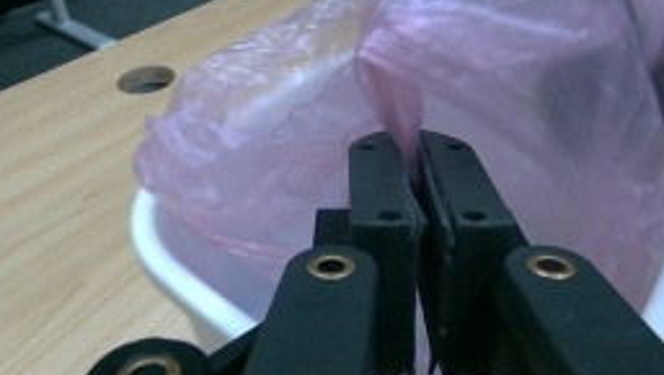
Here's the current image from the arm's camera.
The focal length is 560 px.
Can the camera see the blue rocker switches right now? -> No
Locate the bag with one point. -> 484,84
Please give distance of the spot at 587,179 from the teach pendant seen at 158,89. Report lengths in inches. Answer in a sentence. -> I can't answer that: there isn't a teach pendant in the photo.
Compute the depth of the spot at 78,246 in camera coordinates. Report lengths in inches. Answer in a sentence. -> From where the picture was taken, the spot at 78,246 is about 13.8 in away.
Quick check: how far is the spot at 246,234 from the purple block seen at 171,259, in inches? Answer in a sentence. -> I don't see any purple block in this image.
